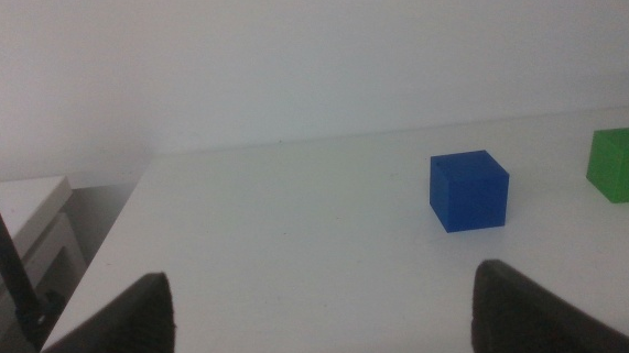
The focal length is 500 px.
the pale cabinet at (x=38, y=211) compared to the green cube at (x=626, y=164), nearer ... green cube
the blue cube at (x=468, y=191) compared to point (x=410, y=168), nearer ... blue cube at (x=468, y=191)
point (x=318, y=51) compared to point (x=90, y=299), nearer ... point (x=90, y=299)
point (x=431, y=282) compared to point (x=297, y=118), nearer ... point (x=431, y=282)
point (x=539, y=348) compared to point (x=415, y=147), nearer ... point (x=539, y=348)
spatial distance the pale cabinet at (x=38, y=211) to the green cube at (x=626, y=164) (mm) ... 592
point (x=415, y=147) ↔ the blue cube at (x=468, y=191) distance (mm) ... 187
